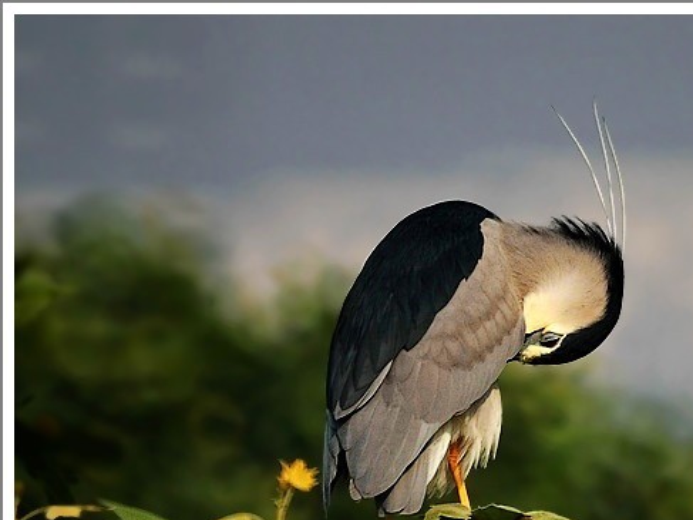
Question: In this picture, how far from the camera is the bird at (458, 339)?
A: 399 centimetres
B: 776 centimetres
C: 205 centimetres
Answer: C

